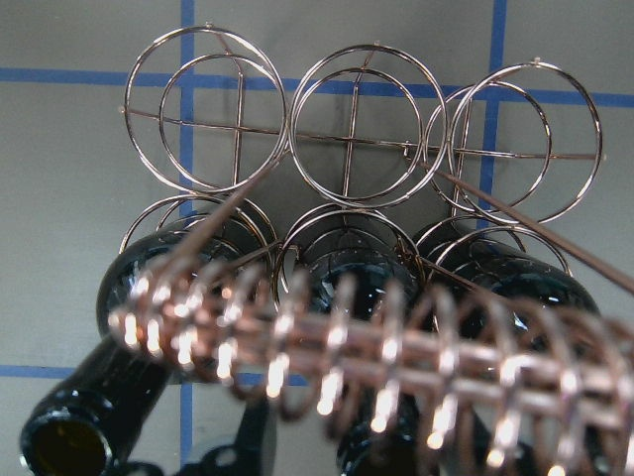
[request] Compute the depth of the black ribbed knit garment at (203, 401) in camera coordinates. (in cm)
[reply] no black ribbed knit garment in view
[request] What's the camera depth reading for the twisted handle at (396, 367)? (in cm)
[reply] around 11.2 centimeters
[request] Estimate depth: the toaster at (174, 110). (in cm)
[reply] not in this picture
